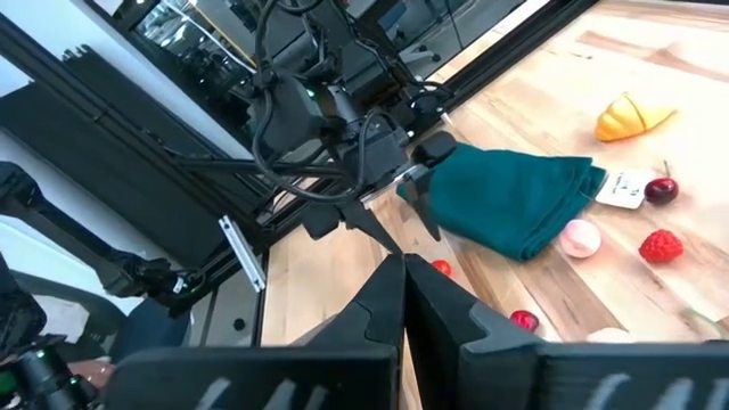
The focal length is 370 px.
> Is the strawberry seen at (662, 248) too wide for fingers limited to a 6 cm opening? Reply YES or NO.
NO.
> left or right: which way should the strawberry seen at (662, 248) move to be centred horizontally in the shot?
Left.
